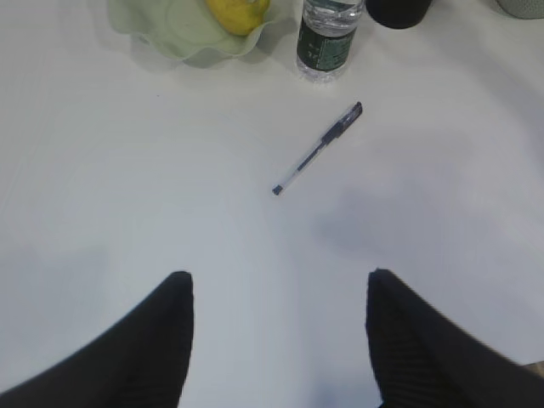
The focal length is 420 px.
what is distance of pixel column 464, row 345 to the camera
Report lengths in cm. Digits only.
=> 7.9
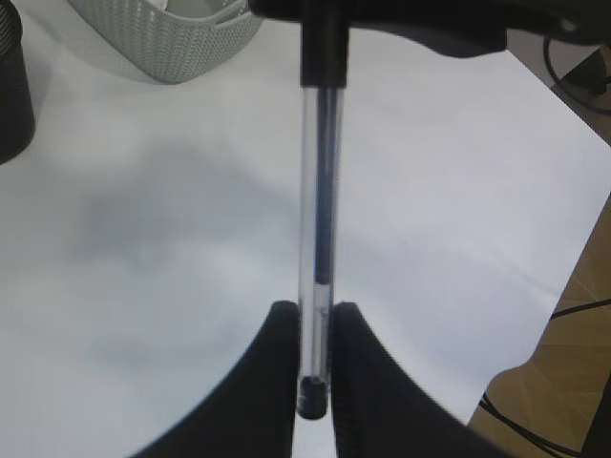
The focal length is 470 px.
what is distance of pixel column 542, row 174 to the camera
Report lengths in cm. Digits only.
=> 60.9
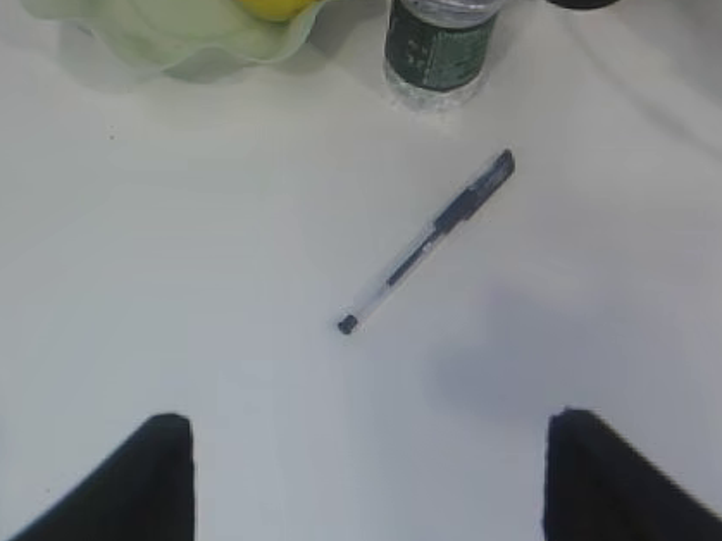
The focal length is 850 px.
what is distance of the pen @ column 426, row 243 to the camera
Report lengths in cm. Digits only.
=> 47.5
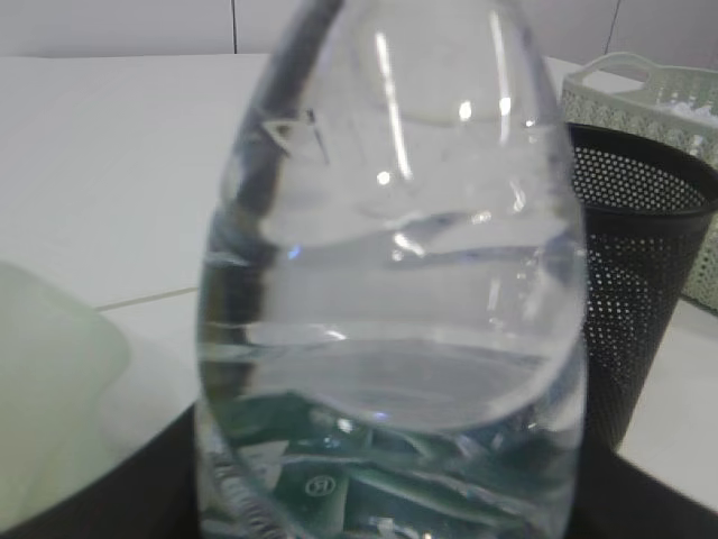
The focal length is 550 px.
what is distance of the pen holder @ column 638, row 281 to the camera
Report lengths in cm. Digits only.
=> 16.6
